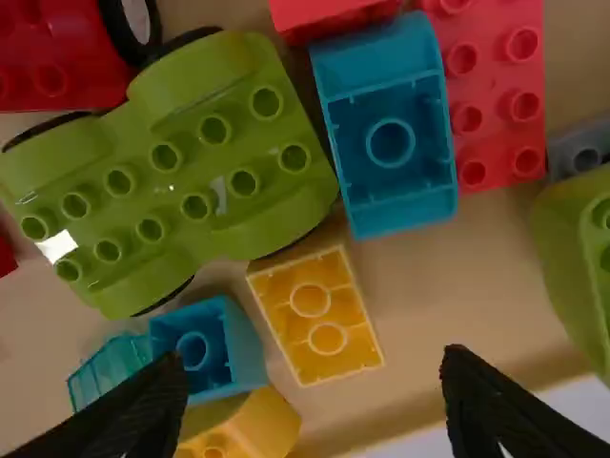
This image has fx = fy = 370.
If the robot pushed the red brick near (491, 91) sideways toward the large blue brick near (386, 125), would it push to the left or right, as seen by the camera? Answer: Left.
Would someone who claims the red brick near (491, 91) lies left of the image centre be mistaken? Answer: Yes.
Numbering the items starting from the image's left edge, which gets number 1, the yellow brick near (315, 313) or the small blue brick near (214, 348)? Answer: The small blue brick.
If I'm looking into the lens and want the small blue brick near (214, 348) moved next to the yellow brick near (315, 313), do I move it to my right or left? Answer: Left.
